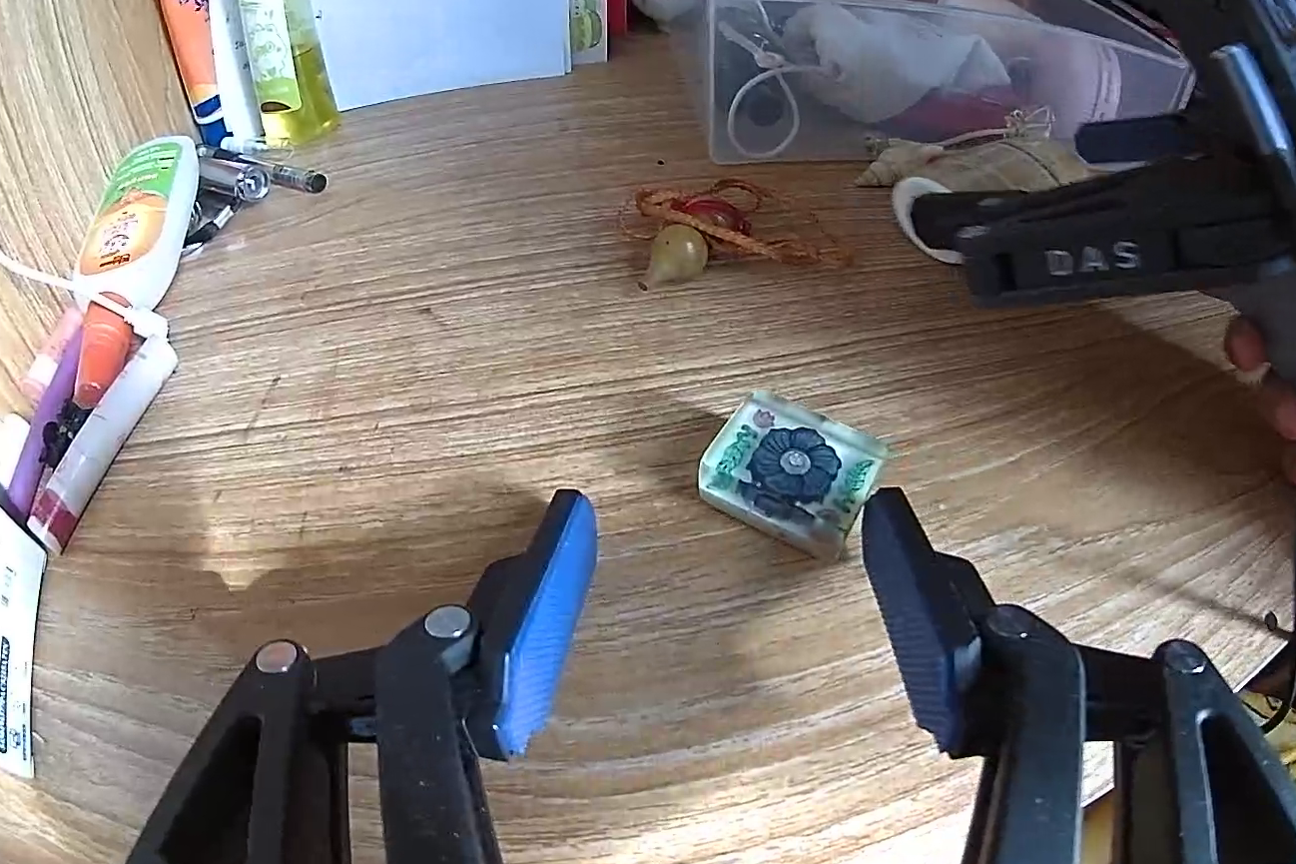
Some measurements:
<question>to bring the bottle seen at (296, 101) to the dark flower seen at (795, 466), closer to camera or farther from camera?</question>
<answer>Closer</answer>
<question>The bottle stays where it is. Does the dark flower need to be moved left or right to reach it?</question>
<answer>Left</answer>
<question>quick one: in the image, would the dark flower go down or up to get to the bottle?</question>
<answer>Up</answer>
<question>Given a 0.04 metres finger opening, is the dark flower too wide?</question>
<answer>No</answer>
